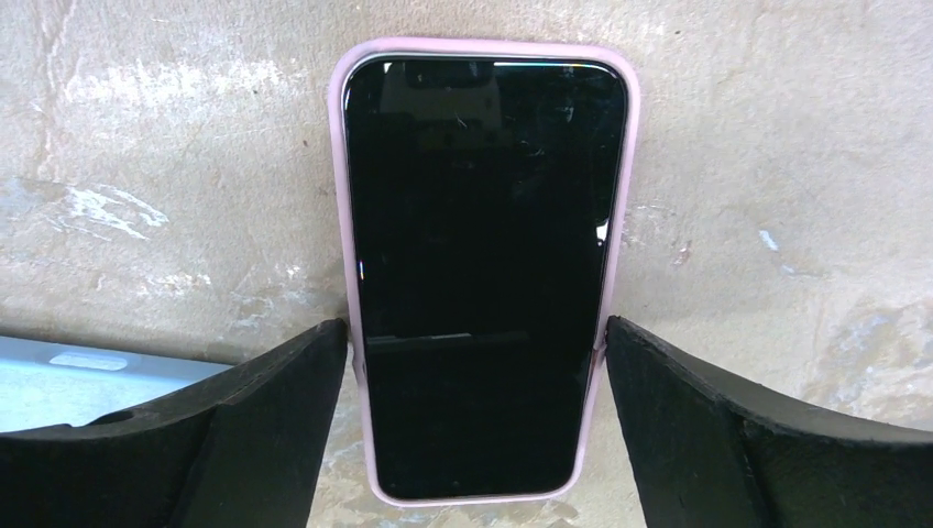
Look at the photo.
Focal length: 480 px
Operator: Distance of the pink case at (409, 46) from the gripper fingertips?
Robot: 8.8cm
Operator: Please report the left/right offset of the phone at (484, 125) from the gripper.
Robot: Right by 0.4cm
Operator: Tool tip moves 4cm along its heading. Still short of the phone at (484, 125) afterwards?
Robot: Nope
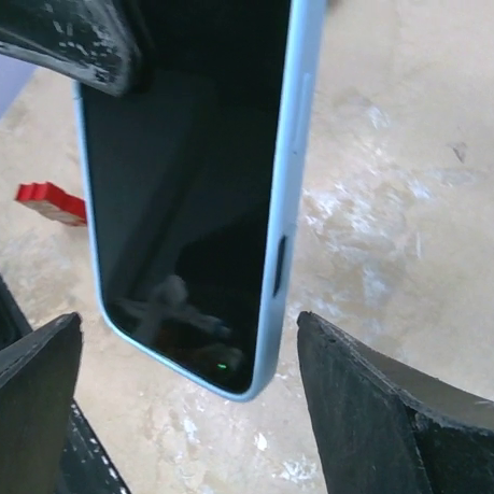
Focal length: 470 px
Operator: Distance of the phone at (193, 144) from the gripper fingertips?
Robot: 6.3cm
